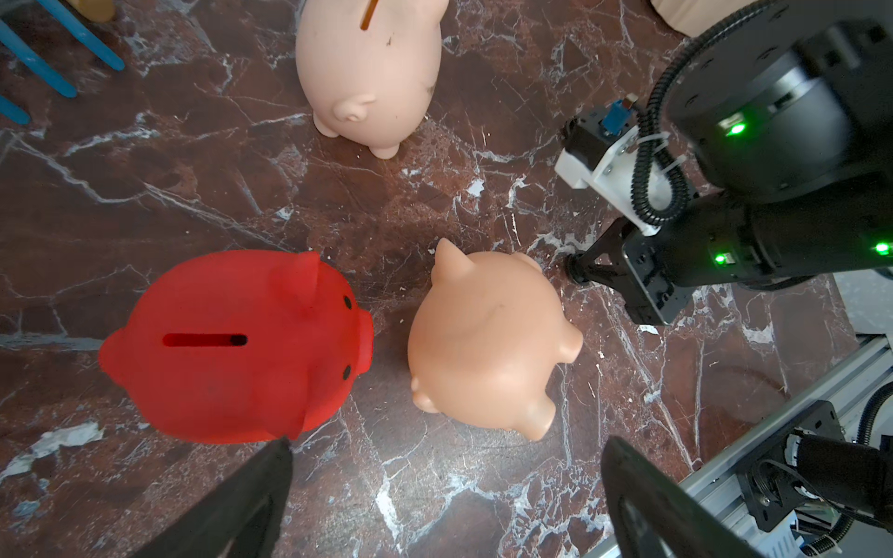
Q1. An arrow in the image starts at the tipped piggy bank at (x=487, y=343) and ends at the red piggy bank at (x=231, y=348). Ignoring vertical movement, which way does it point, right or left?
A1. left

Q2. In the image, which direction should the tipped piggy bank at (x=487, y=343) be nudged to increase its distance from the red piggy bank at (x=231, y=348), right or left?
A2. right

